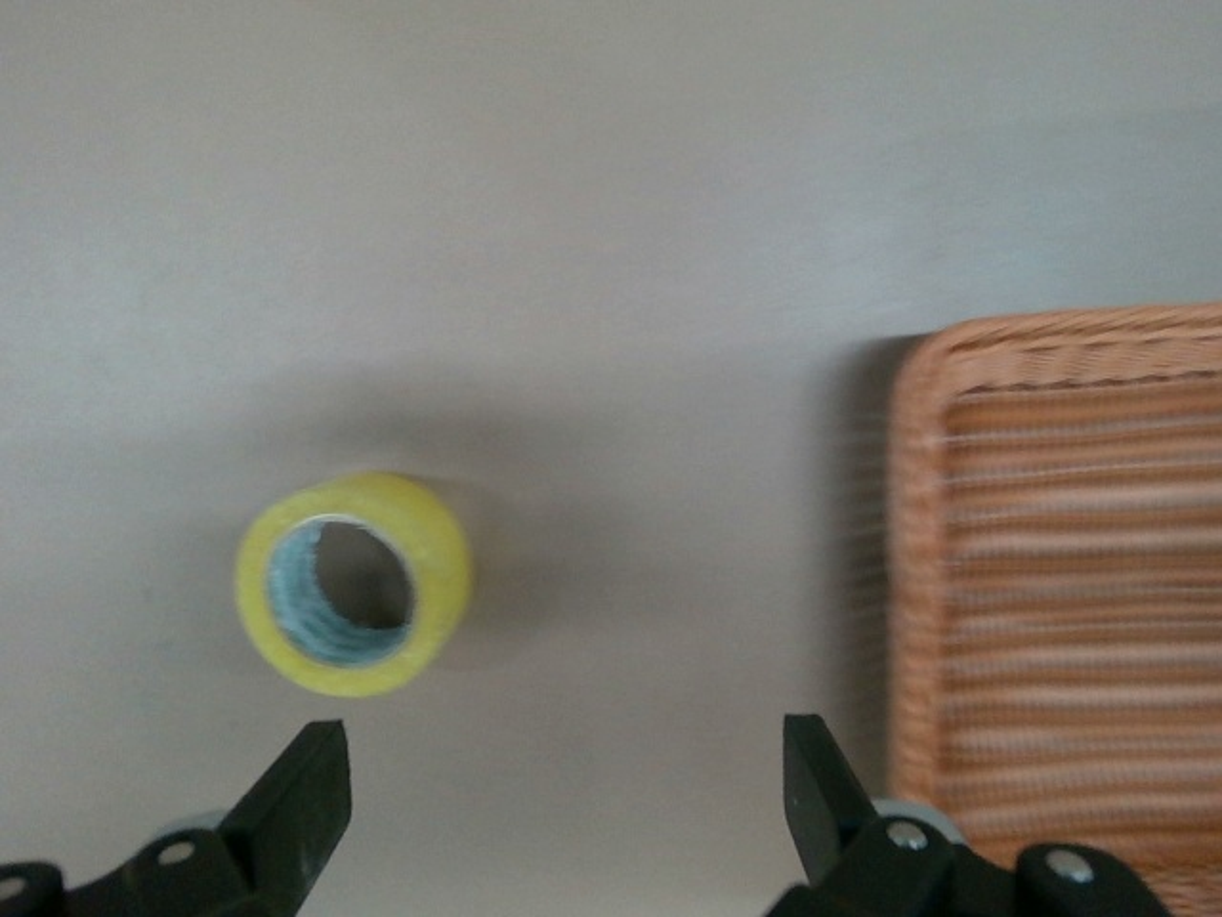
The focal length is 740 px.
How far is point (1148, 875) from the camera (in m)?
0.407
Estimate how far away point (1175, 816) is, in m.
0.400
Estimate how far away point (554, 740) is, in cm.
40.8
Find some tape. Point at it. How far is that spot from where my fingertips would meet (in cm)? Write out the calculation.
Where the fingertips would meet: at (566, 730), depth: about 16.4 cm
Tape: at (340, 658), depth: about 36.2 cm
Ahead = object depth - fingertip depth = 36.2 - 16.4 = 19.8 cm
Right of the fingertips: about -12.4 cm
Down from the fingertips: about 3.7 cm
Distance = sqrt(ahead^2 + right^2 + down^2) = sqrt(19.8^2 + (-12.4)^2 + 3.7^2) = 23.7 cm
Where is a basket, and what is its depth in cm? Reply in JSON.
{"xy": [1054, 469], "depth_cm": 37.4}
